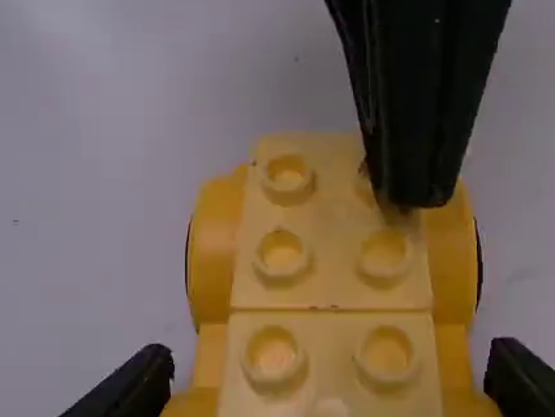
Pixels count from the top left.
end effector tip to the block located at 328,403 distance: 3 cm
